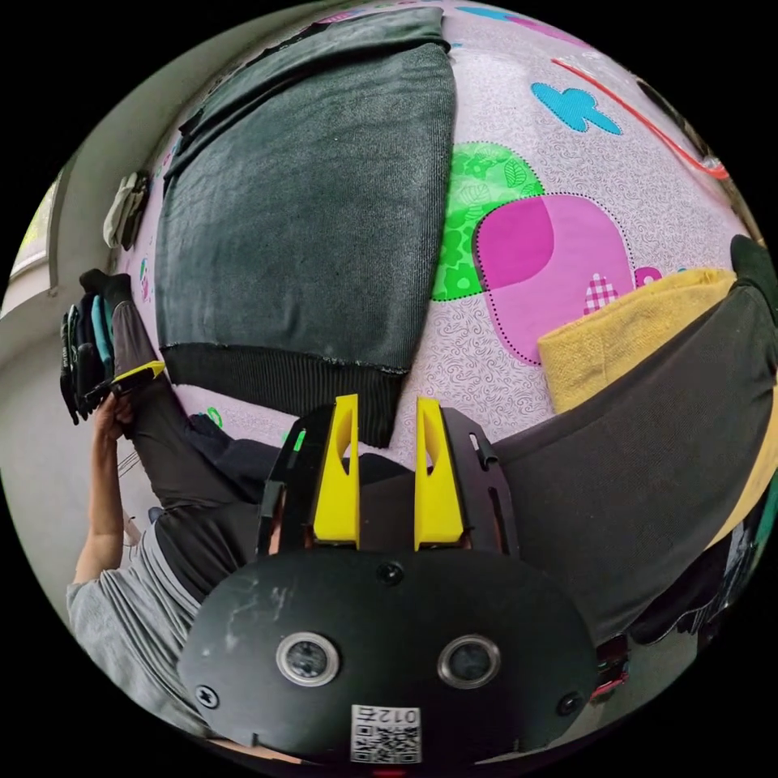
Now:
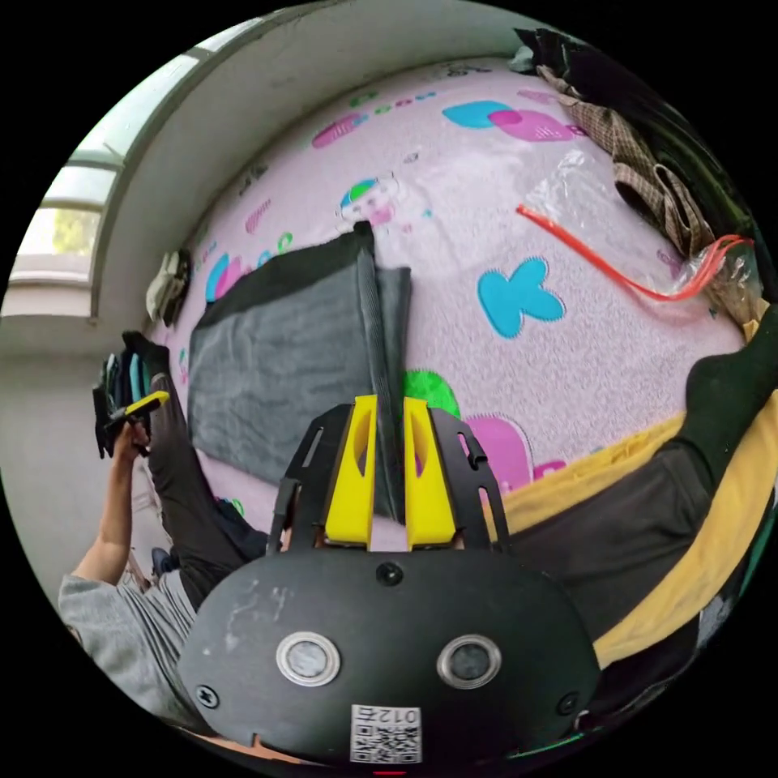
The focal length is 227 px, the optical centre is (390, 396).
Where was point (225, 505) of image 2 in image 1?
[199, 419]
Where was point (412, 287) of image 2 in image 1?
[453, 80]
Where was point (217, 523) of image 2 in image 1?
[190, 443]
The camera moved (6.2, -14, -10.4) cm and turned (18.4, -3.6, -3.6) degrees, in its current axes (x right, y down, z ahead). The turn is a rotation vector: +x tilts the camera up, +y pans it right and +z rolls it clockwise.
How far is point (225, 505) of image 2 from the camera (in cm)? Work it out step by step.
In image 1: (199, 419)
Lens distortion: too large to triangulate
Depth by eye ≈ 45.4 cm
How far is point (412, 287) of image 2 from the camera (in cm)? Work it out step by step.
In image 1: (453, 80)
Lens distortion: too large to triangulate
Depth by eye ≈ 26.9 cm
